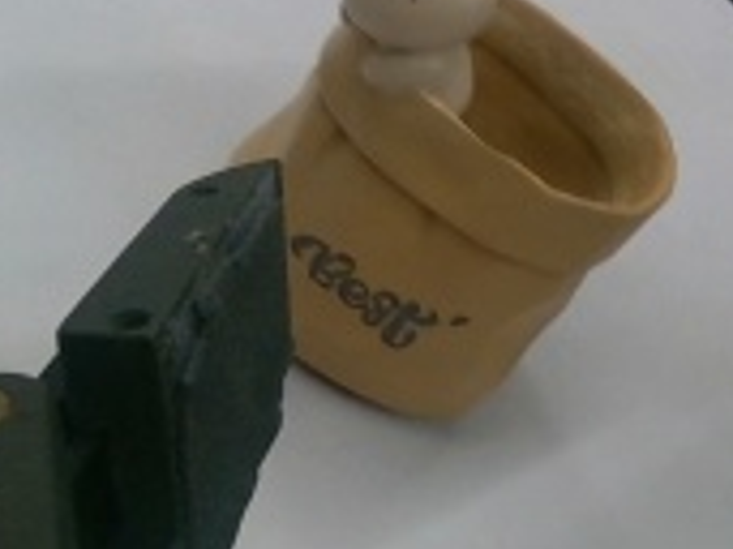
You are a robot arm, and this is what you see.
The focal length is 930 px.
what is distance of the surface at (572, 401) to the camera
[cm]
Around 25.2 cm

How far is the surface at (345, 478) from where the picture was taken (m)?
Around 0.205 m

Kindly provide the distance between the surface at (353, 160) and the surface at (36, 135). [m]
Around 0.091 m

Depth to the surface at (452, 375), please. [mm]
Around 205 mm

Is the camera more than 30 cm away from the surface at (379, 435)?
No

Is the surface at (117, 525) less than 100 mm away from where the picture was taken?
Yes

